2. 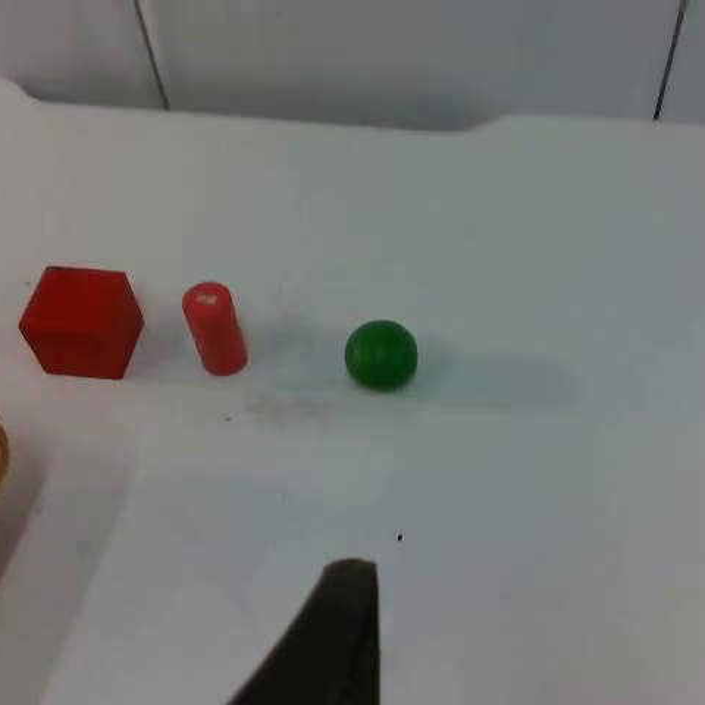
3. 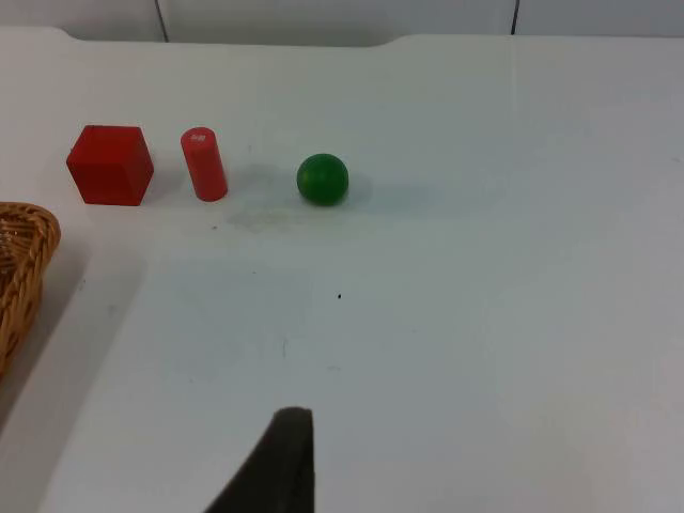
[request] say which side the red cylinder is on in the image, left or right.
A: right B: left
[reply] B
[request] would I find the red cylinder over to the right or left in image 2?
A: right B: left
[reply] B
